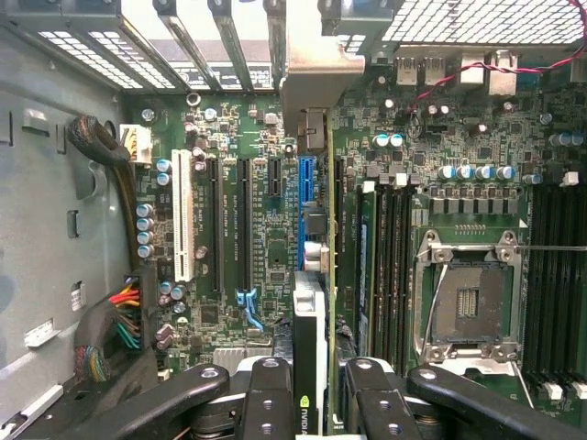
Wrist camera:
Depth to the green motherboard at pixel [267, 237], please.

25.0 centimetres

How far do you reckon the green motherboard at pixel [267, 237] is from the surface at [254, 355]?

8.4 centimetres

The surface at [197, 168] and the surface at [567, 291]: distance?

27.2 centimetres

depth from camera for the surface at [197, 168]

23.3 centimetres

From this vantage point, how far off is the surface at [407, 344]?

25.6 centimetres

What's the distance to the surface at [94, 96] from the camera position?

20.6 centimetres

